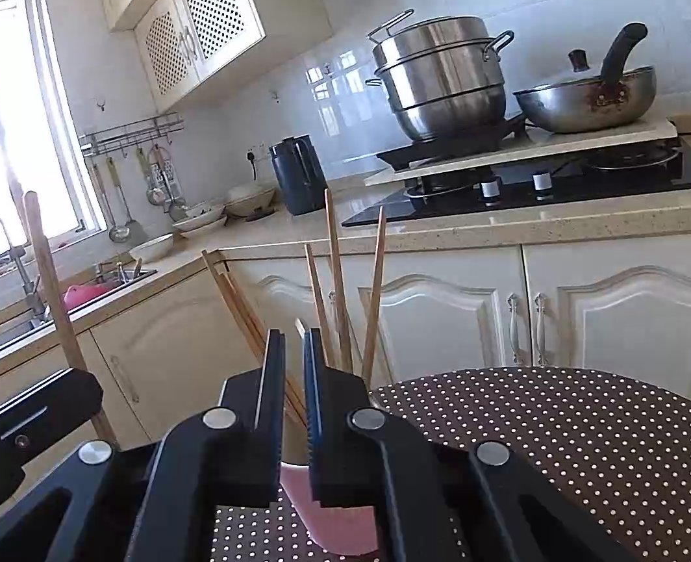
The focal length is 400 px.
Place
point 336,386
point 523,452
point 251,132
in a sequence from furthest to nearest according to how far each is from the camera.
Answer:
point 251,132 > point 523,452 > point 336,386

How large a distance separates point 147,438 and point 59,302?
1004 millimetres

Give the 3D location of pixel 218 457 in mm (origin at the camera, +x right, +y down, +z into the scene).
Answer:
(-24, 37, 73)

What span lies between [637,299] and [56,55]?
194.6 centimetres

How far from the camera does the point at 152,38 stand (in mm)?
1286

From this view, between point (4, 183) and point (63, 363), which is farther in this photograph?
point (4, 183)

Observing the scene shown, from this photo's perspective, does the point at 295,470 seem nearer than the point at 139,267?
Yes

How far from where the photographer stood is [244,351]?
1.173m

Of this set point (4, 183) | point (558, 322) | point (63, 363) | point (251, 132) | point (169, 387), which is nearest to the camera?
point (558, 322)

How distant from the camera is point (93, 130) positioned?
1.272m

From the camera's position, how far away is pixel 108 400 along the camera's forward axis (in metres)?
0.853

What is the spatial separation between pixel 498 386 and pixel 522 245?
0.903 feet

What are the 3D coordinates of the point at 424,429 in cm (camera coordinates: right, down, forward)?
(8.0, 14.5, 37.0)

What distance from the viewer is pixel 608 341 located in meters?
0.547

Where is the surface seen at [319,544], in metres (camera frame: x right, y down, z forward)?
(-0.013, 0.209, 0.267)

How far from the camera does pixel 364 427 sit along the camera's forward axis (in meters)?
0.081

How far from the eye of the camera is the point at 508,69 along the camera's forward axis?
943 mm

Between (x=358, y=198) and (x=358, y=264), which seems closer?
(x=358, y=264)

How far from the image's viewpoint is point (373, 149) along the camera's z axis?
1355 mm

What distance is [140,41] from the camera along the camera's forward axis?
1.344 meters

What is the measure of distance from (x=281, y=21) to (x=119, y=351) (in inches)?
41.43

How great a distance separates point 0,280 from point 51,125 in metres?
0.668

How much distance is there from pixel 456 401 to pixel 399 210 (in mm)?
533
